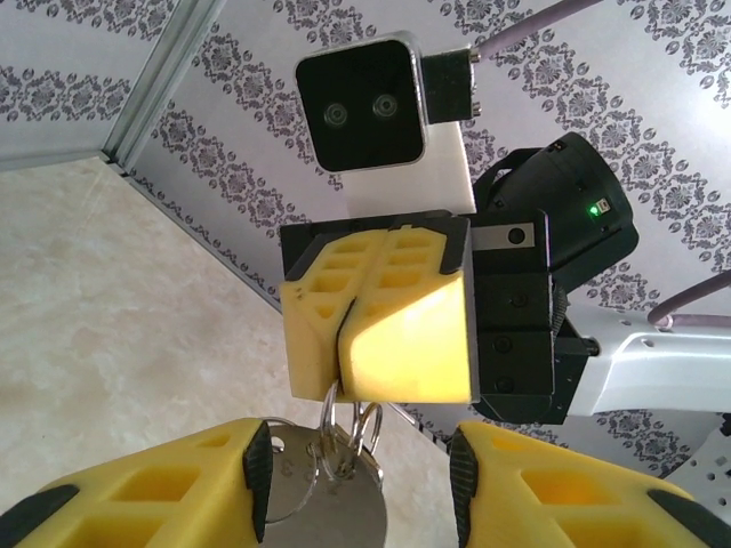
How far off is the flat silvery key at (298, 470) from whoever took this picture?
The flat silvery key at (298, 470) sits about 11.3 centimeters away.

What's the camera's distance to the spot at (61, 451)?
Estimated at 34.0 centimeters.

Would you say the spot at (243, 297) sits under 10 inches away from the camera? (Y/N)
N

